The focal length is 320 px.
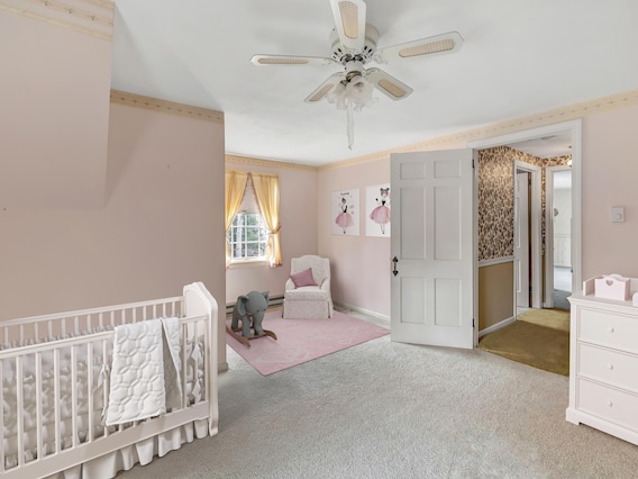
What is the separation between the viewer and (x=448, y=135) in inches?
139

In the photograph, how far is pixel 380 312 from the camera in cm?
453

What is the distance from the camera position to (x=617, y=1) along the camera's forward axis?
1393 millimetres

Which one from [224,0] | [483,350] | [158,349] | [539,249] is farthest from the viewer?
[539,249]

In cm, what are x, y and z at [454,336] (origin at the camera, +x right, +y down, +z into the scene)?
(141, 101, 330)

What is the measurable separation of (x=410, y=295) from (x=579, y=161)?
1932 millimetres

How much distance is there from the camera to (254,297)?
3595mm

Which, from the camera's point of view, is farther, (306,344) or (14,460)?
(306,344)

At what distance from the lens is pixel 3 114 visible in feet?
5.48

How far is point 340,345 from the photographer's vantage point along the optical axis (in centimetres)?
345

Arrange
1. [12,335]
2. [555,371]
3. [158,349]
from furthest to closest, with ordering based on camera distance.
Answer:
[555,371]
[12,335]
[158,349]

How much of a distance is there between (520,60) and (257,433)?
2.80 meters

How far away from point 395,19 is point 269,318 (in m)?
3.84

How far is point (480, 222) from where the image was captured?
3.59 m

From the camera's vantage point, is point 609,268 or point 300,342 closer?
point 609,268

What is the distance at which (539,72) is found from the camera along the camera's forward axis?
206 cm

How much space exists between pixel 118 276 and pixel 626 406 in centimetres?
347

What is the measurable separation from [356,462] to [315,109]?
2.55 meters

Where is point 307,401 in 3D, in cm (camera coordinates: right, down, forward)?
(-8, 119, 238)

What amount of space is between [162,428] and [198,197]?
5.81 ft

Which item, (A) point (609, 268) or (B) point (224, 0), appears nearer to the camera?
(B) point (224, 0)

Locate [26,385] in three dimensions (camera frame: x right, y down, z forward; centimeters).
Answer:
(-135, 67, 156)

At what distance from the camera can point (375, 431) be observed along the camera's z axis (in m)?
2.00
